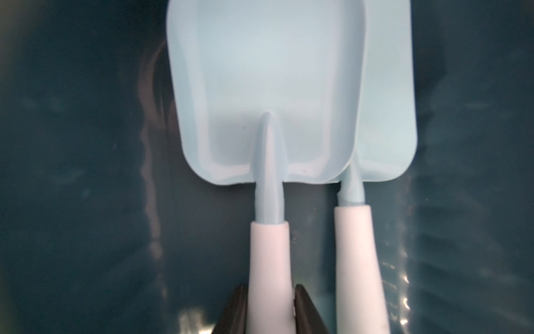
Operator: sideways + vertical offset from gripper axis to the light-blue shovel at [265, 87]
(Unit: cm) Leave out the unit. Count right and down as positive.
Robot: [-0.1, -8.3]
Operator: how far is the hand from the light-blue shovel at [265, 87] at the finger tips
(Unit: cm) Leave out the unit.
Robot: 8.7
